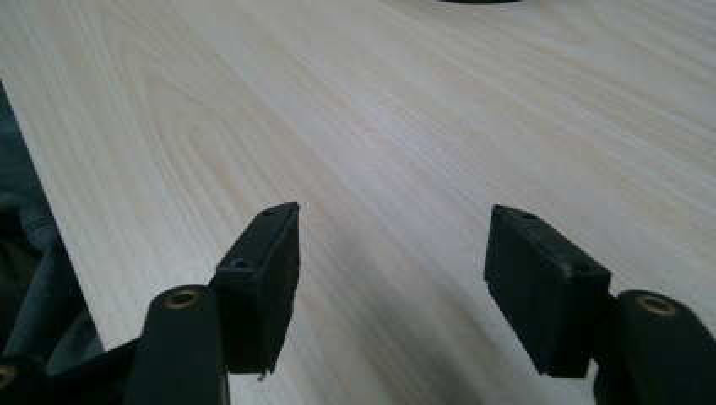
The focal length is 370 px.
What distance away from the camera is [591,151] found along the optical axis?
0.146m

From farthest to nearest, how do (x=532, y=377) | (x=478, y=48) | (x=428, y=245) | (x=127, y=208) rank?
(x=478, y=48)
(x=127, y=208)
(x=428, y=245)
(x=532, y=377)

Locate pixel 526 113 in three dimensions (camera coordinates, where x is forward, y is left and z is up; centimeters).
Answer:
(15.9, -7.3, 3.8)

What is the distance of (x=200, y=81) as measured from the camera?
0.192 m

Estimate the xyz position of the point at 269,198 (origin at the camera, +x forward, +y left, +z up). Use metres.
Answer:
(0.152, 0.036, 0.002)

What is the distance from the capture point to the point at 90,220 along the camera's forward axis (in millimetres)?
157

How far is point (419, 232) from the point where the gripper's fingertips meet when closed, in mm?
29

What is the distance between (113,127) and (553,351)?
206 millimetres

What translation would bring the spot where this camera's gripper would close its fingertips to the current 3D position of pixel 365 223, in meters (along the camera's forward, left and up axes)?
(0.029, 0.006, -0.002)

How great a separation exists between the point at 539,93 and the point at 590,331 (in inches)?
4.91

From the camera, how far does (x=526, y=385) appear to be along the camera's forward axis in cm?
10.9

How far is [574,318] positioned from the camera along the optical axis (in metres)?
0.069

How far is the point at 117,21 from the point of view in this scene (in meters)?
0.229

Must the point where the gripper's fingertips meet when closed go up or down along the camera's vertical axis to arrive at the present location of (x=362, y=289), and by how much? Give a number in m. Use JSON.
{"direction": "down", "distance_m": 0.024}

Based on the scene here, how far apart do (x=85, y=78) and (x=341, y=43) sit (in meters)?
0.146

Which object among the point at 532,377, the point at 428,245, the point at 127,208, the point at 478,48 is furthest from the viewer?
the point at 478,48

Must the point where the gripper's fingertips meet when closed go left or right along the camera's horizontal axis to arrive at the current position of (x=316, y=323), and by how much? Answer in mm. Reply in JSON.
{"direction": "left", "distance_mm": 23}

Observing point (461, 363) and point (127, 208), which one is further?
point (127, 208)

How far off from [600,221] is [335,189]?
0.099 metres

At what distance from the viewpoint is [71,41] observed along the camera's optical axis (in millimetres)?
223

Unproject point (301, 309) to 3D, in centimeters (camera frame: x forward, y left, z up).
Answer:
(12.8, 2.0, -3.8)

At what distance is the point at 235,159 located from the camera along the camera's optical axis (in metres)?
0.164

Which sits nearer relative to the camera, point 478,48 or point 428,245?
point 428,245

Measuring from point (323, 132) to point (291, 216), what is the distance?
0.083 metres

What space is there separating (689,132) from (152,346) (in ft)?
0.631

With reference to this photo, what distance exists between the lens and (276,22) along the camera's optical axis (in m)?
0.210
